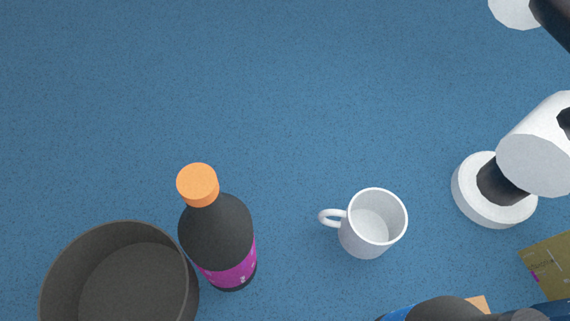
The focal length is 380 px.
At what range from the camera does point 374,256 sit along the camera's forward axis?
548 millimetres

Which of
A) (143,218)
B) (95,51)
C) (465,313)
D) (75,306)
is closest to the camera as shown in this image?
(465,313)

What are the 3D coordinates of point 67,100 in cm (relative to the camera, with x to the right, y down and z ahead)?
(-38.4, -10.6, 66.8)

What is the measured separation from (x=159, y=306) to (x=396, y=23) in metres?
0.687

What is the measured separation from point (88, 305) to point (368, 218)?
41.9 centimetres

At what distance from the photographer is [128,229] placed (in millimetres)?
503

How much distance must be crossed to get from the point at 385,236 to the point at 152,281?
1.136ft

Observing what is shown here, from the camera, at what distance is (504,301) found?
54.3cm

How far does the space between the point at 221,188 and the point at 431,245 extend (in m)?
0.338

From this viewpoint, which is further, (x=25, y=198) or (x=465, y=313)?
(x=25, y=198)

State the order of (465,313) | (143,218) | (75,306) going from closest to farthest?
(465,313)
(75,306)
(143,218)

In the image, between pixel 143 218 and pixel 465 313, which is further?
pixel 143 218

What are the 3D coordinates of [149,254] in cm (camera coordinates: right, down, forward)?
(-19.7, 13.6, 54.9)

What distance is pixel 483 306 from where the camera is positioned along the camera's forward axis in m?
0.519

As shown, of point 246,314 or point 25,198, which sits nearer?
point 246,314

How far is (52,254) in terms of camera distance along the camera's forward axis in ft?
1.794

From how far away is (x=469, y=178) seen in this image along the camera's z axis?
59.2 centimetres

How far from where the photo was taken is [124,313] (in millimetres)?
512

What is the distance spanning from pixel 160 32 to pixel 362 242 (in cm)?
56.3

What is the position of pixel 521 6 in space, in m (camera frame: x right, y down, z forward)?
(0.315, -0.205, 0.503)

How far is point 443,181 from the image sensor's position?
2.055 ft

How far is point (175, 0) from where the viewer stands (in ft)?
2.598

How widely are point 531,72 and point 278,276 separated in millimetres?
632
